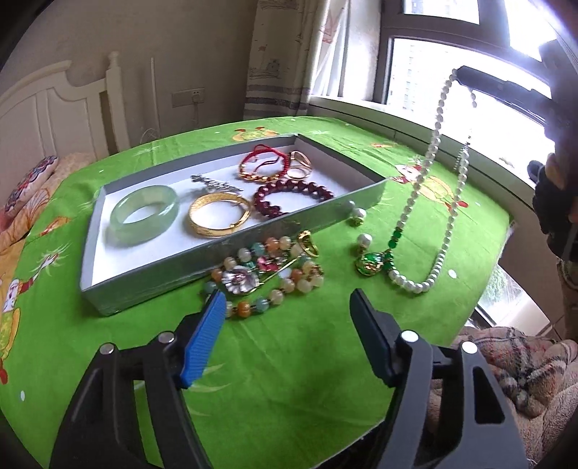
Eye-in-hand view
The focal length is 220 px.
<question>Pixel <209, 138> is how far from the camera, in m?</question>
<answer>0.405 meters</answer>
<question>If I'm looking through this camera, how far away is pixel <374, 238>, in m?</question>
<answer>0.192 meters</answer>
<question>What distance is pixel <380, 123> from the camera at, in m?</question>
<answer>0.517 meters</answer>
<question>How far is pixel <265, 186> from where the picture was taken, in m?</question>
<answer>0.232 meters</answer>
<question>What's the distance to pixel <246, 216> from the camera position, in m?</question>
<answer>0.193 meters</answer>
<question>Is pixel <357, 56> nearer to the point the photo was taken from than pixel <127, 289>?</question>
<answer>No</answer>
<question>If you stretched a string from pixel <209, 138> straight to pixel <265, 186>, how long would it be, in m?</question>
<answer>0.266 meters</answer>
